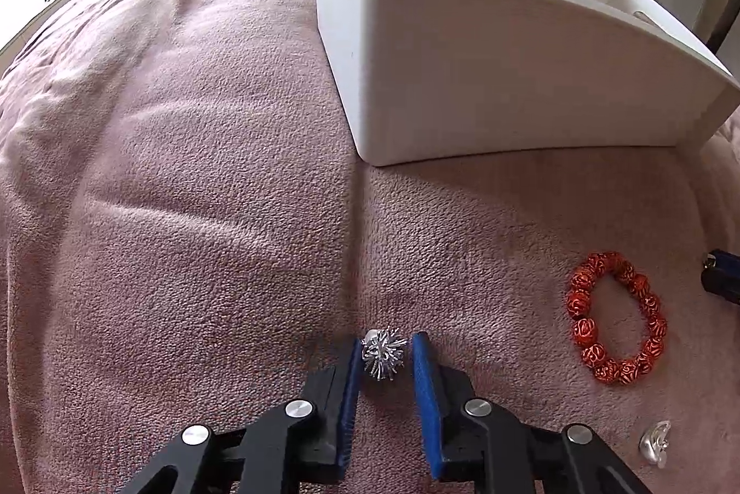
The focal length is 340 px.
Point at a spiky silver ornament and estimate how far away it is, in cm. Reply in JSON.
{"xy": [385, 353], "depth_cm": 11.9}
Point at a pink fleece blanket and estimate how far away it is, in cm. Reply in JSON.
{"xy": [186, 190], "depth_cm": 13.4}
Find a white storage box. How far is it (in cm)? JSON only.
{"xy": [515, 65], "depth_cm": 10.7}
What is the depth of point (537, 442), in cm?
6.9
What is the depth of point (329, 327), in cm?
12.4
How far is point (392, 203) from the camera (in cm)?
14.9
